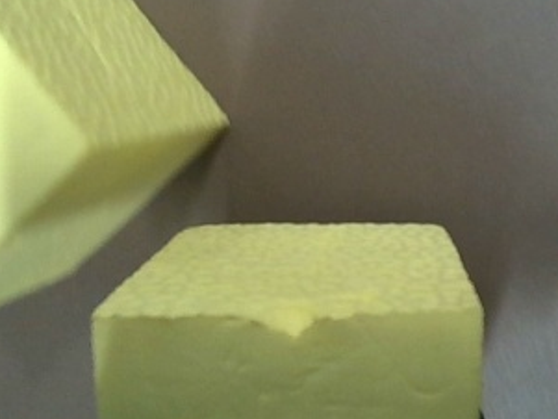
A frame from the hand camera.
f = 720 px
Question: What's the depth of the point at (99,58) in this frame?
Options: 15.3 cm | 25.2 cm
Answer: 15.3 cm

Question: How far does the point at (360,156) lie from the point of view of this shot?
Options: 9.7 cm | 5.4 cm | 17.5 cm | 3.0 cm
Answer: 17.5 cm

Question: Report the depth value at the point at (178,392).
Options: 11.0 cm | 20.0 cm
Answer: 11.0 cm

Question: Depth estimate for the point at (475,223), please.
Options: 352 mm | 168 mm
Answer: 168 mm

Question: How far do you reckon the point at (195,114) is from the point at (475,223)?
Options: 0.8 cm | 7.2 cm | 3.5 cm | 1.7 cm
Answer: 7.2 cm

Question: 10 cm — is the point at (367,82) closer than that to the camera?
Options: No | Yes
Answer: No

